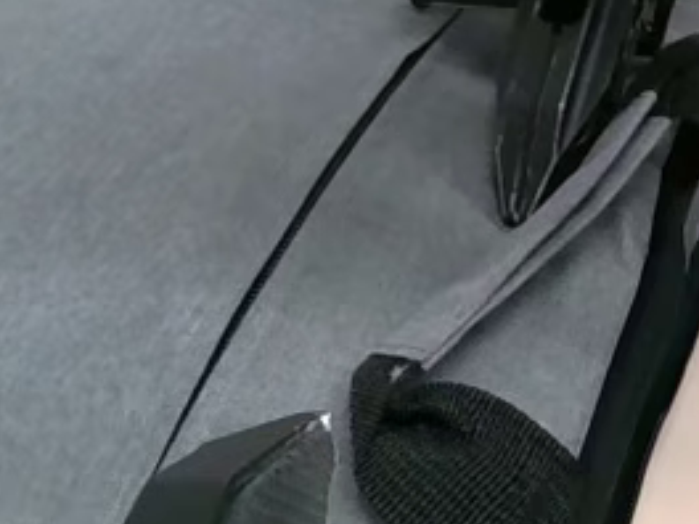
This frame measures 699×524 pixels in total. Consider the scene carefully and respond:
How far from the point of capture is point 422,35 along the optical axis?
0.338m

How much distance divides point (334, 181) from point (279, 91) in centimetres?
4.6

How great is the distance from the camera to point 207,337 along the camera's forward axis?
260 millimetres

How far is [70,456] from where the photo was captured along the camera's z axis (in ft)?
0.784

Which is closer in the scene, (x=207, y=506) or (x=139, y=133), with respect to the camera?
(x=207, y=506)

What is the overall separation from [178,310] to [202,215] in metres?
0.035

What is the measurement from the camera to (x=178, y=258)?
0.281 m

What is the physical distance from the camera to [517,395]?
0.240 meters

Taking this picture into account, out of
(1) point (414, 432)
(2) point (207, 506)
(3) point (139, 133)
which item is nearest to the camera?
(2) point (207, 506)

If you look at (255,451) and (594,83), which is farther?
(594,83)

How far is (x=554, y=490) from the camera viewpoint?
8.70 inches

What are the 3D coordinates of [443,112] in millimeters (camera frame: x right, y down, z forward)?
(28, -44, 312)

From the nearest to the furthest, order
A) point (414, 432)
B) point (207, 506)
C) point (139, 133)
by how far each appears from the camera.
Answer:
point (207, 506) → point (414, 432) → point (139, 133)

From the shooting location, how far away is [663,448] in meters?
0.255

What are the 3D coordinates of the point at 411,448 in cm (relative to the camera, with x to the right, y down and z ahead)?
(1.4, 4.1, 22.7)

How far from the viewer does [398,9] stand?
1.145 feet

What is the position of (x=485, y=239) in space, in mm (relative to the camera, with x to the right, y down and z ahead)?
(36, -6, 275)

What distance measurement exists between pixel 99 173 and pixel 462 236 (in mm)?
105

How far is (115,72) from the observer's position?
1.131ft

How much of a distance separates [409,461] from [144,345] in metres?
0.074

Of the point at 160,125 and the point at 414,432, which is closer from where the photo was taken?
the point at 414,432

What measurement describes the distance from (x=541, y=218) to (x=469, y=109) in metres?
0.059

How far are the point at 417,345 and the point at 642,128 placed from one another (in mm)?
92
